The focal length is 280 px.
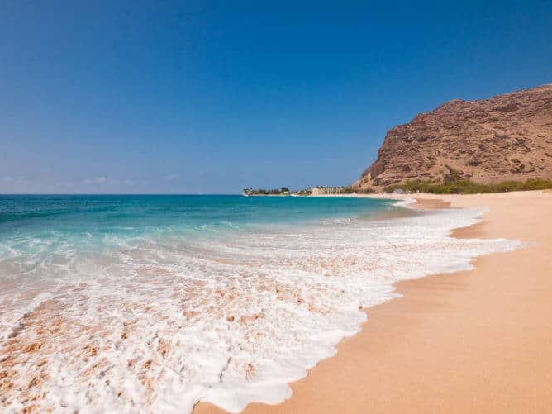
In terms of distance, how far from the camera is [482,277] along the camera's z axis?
6.85 metres

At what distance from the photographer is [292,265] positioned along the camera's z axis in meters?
8.75

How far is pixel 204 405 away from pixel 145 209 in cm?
4637

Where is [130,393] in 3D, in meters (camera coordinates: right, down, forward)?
(-1.56, 2.01, 3.09)

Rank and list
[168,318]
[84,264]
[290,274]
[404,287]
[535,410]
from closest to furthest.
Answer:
1. [535,410]
2. [168,318]
3. [404,287]
4. [290,274]
5. [84,264]

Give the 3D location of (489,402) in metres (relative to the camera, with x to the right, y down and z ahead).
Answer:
(2.03, 1.86, 2.64)

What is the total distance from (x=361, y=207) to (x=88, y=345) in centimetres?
4945

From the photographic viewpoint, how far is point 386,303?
18.1 feet

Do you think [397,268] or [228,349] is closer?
[228,349]

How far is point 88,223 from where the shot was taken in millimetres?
22927

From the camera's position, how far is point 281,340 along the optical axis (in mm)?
4095

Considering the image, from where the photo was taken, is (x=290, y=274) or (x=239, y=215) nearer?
(x=290, y=274)

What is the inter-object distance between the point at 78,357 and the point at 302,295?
12.5 ft

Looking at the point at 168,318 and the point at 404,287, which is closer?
the point at 168,318

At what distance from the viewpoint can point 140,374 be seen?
3.40 m

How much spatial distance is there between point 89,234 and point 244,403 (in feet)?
57.4

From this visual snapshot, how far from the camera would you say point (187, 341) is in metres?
4.14

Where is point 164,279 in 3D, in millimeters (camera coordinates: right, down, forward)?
(-2970, 1959, 7709)

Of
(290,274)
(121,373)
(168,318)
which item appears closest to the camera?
(121,373)

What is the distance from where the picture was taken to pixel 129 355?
12.6 ft

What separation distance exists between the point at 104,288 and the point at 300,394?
237 inches

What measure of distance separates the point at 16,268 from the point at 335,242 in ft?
38.0

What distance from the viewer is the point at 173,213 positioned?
35.4 meters
